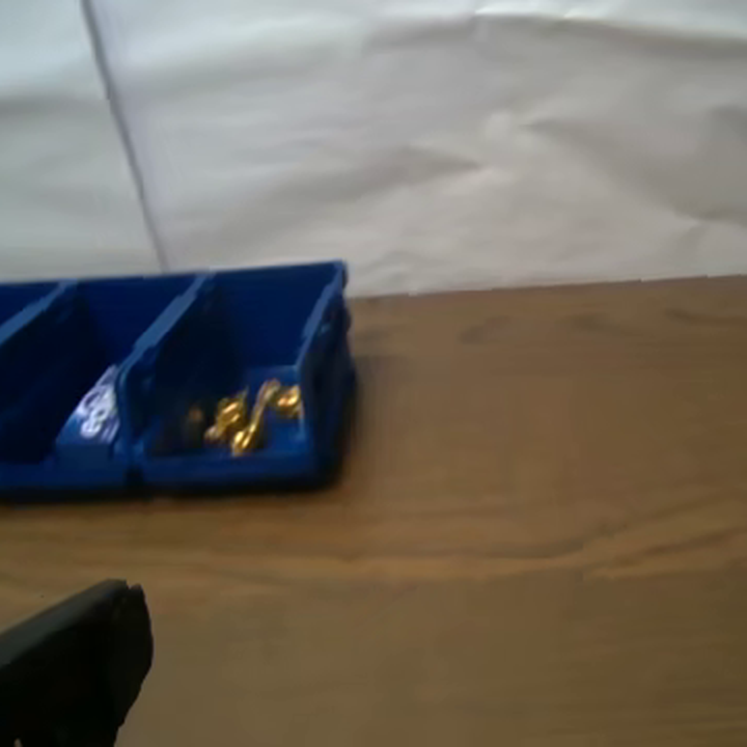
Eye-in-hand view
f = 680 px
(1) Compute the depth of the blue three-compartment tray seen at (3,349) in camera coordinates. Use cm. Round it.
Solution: Roughly 39 centimeters.
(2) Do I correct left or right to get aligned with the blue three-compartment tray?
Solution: Left.
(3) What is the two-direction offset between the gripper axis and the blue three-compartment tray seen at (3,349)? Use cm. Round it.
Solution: Left 28 centimeters, down 10 centimeters.
